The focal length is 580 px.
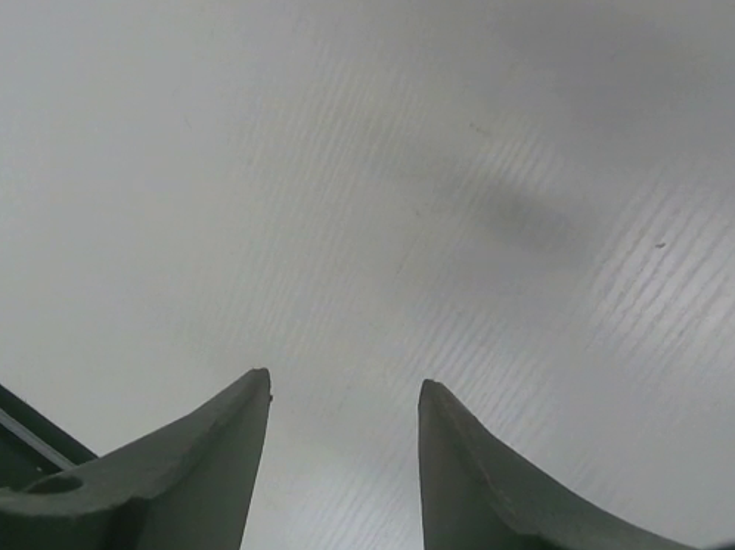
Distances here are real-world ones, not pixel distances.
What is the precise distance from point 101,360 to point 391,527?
0.628 ft

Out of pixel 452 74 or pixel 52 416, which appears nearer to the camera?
pixel 452 74

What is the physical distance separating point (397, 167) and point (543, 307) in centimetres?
9.1

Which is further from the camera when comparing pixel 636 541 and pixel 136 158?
pixel 136 158

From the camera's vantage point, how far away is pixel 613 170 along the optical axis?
0.785 feet

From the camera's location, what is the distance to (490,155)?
25.0cm

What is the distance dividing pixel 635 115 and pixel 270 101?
0.518 feet

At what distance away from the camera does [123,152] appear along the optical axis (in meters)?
0.300

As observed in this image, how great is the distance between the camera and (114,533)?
6.2 cm

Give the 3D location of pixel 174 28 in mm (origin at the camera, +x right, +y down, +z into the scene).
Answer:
(-92, -118, 280)

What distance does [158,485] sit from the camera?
0.074 m

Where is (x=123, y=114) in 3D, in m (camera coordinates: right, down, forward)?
(-0.124, -0.082, 0.296)

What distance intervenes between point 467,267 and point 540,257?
3.2 cm

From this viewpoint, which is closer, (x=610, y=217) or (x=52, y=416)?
(x=610, y=217)

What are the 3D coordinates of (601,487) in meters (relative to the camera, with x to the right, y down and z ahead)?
(0.111, 0.100, 0.264)

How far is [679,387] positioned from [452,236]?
0.389 feet

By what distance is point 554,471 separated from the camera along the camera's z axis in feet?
0.880

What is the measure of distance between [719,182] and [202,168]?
0.230 m

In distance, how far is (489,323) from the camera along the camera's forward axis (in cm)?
26.4

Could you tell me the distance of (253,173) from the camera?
0.280 meters

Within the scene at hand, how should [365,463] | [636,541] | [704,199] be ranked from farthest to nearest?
[365,463]
[704,199]
[636,541]

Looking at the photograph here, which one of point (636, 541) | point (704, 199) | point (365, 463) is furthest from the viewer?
point (365, 463)

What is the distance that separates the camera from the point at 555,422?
26.4 centimetres
